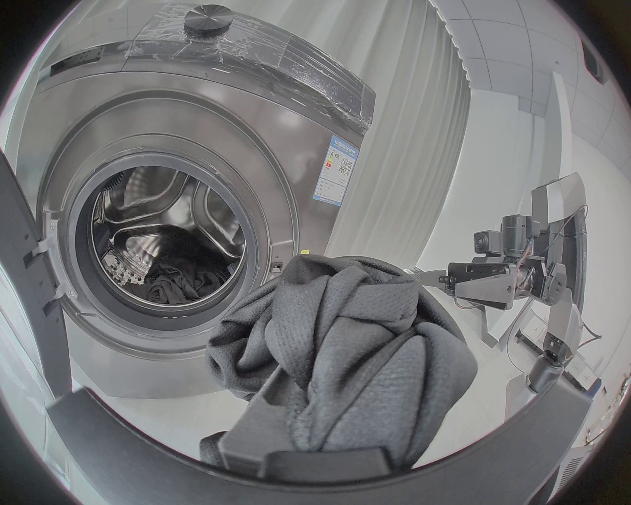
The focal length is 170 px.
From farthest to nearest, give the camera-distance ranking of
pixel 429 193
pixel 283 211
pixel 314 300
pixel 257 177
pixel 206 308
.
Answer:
1. pixel 429 193
2. pixel 206 308
3. pixel 283 211
4. pixel 257 177
5. pixel 314 300

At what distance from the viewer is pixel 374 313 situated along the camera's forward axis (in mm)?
71

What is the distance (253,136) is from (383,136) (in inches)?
36.70

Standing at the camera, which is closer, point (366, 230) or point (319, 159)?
point (319, 159)

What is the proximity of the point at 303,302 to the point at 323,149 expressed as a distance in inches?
9.78

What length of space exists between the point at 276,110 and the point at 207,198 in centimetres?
35.1

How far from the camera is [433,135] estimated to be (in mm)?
1088

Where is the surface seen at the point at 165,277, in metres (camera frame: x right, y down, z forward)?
(-0.384, 0.064, 0.346)

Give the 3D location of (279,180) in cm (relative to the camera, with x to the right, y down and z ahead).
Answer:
(-5.3, -10.5, 23.4)

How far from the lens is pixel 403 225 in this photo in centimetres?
142.3

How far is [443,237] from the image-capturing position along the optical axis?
6.404 ft

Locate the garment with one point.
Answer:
(341, 348)

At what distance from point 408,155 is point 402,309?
1.335 m

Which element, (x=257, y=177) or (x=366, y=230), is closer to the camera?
(x=257, y=177)

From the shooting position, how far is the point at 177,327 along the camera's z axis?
0.259 meters

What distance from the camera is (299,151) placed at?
0.225m

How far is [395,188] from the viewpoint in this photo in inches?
43.52

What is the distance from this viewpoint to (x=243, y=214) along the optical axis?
0.233 metres
